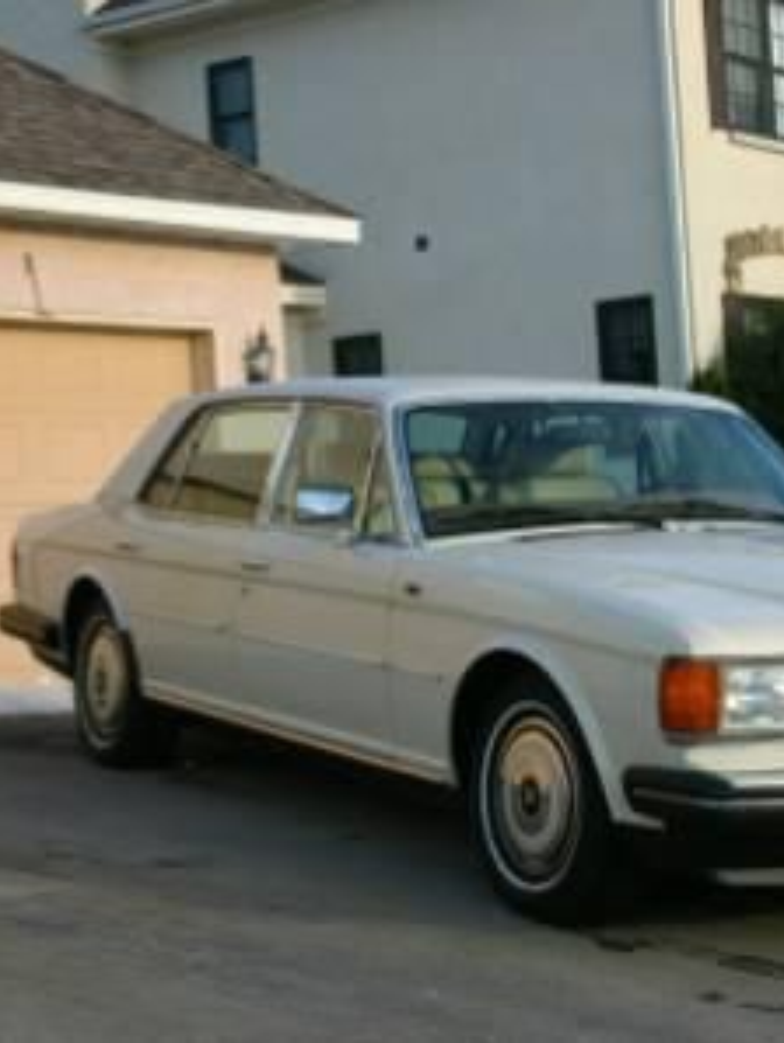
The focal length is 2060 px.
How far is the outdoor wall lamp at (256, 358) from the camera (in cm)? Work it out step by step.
Edges: (261, 325), (261, 382)
True span ≈ 37.7 cm
Span in the image = 382 - 325 = 57 px
Depth = focal length * true span / span in the image = 2060 * 37.7 / 57 = 1362.5 cm
